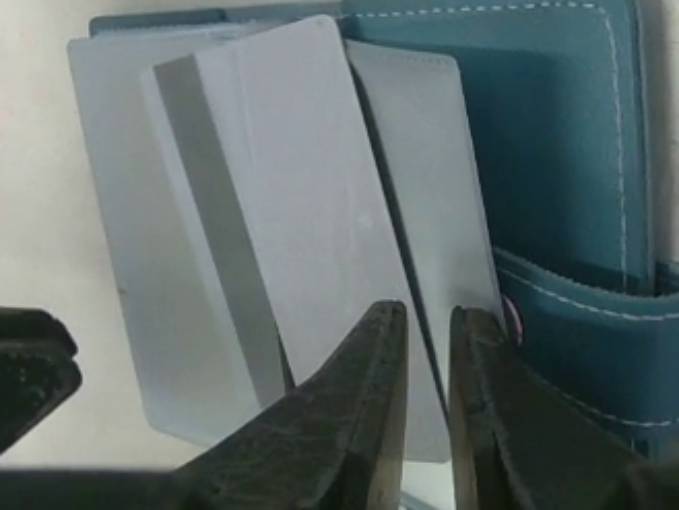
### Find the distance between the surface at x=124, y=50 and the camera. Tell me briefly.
Roughly 19.5cm.

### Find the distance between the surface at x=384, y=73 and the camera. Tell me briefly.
Roughly 14.6cm.

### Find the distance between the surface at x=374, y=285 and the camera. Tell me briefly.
Roughly 16.0cm.

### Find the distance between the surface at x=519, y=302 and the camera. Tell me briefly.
Roughly 14.0cm.

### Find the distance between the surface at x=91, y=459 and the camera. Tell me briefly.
Roughly 33.7cm.

